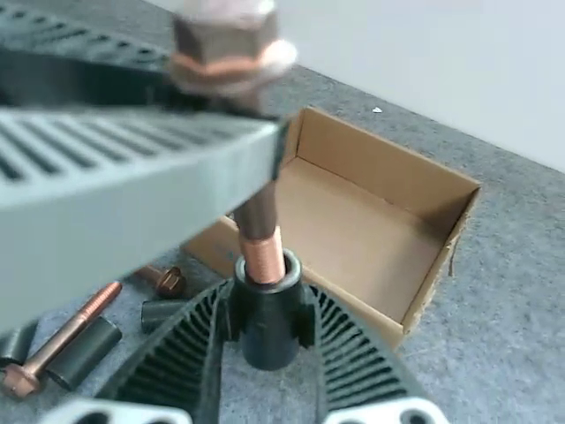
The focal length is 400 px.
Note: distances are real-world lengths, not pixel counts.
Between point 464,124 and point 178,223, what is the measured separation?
448 millimetres

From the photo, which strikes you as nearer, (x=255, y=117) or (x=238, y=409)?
(x=255, y=117)

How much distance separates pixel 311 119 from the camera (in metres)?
0.34

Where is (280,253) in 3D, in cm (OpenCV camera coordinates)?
(-0.3, 1.1, 10.7)

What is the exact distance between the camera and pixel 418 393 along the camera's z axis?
80 millimetres

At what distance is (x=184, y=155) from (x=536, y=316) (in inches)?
11.64

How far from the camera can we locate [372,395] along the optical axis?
80 millimetres

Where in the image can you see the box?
(438, 258)

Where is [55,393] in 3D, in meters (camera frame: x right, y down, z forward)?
(-0.119, 0.091, 0.200)

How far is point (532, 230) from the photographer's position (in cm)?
34.6

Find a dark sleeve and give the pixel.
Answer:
(267, 329)

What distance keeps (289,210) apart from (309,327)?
21.0 centimetres

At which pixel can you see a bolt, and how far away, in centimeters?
(164, 280), 24.1 centimeters

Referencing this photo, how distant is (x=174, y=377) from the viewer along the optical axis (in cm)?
8.4

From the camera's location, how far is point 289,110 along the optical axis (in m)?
0.45

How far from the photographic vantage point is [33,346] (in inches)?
8.49

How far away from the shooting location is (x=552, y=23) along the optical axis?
356 mm

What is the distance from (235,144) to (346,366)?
0.177ft

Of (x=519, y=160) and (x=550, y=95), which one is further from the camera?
(x=519, y=160)

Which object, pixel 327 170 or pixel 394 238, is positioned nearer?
pixel 394 238
